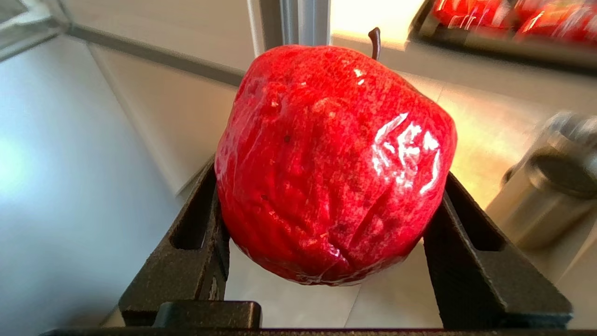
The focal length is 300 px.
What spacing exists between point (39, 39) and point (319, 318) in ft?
3.09

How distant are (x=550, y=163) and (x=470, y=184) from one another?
335mm

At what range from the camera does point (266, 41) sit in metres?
0.32

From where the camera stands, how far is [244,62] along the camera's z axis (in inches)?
13.89

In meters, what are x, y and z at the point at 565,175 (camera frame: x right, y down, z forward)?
(0.867, 0.011, 0.966)

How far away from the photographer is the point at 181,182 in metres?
1.01

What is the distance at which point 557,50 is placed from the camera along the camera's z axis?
1.026 feet

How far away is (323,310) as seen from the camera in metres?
0.96

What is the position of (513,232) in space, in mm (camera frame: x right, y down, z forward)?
(782, 222, 1089)

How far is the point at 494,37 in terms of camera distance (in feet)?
1.11

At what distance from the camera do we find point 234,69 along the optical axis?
36.7 centimetres

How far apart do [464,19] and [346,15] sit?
16.8cm

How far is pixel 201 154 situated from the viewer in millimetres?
1030

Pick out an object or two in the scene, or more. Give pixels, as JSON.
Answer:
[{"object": "shiny red apple-like fruit", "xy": [333, 158]}]

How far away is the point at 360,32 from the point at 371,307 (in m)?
0.85
